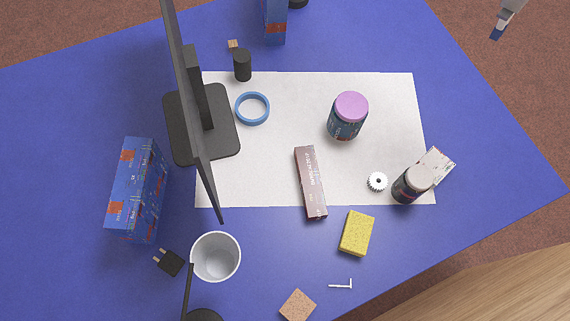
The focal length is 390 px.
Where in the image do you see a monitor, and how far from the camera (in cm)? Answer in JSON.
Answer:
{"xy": [220, 108], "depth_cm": 103.6}

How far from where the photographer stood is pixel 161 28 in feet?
3.723

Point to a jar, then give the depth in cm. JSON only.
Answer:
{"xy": [412, 184], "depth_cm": 87.1}

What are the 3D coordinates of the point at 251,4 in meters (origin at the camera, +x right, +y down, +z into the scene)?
(-0.100, -0.470, 1.188)

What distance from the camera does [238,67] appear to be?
40.18 inches

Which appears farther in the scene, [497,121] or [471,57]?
[471,57]

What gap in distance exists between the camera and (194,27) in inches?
45.05

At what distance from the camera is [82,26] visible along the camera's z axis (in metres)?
2.035

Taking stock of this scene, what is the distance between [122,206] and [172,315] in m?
0.268

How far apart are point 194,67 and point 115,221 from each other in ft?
1.098

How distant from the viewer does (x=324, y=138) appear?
3.386 feet

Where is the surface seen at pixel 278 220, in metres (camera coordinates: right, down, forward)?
(-0.014, 0.144, 0.943)

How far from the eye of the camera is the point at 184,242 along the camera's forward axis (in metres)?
0.911

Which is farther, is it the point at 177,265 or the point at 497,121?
the point at 497,121

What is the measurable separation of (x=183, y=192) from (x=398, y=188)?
1.685 ft

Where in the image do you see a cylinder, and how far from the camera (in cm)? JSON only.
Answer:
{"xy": [242, 64], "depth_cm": 100.8}

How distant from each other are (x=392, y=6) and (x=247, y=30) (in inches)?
18.03

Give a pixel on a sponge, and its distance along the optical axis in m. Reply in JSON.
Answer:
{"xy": [355, 234], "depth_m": 0.904}

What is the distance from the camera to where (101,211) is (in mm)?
928

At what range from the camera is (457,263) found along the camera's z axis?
5.523 feet

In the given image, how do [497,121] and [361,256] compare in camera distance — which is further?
[497,121]
